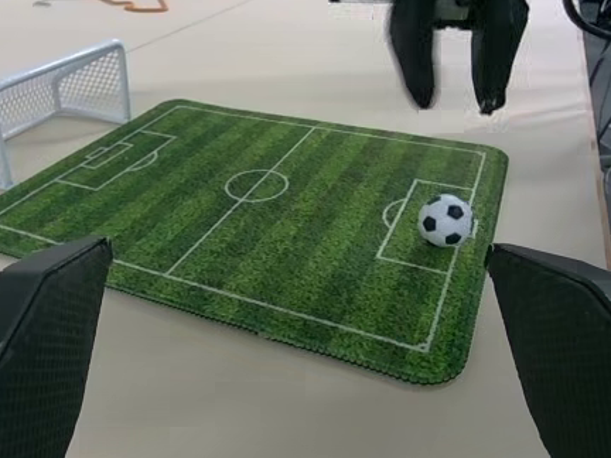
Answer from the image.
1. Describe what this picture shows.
A toy soccer setup sits on a pale surface, with a black-and-white ball on a green field-patterned mat, a small white goal at the left, and dark gripper parts at the edges.
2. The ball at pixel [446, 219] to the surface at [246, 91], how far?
23.7 cm.
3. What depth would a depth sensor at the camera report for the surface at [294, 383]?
17.9 cm.
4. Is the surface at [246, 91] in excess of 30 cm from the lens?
Yes.
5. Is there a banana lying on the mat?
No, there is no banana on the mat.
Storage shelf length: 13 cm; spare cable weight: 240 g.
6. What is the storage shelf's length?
13 cm
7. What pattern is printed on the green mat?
It has striped grass with the white line markings of a soccer field.
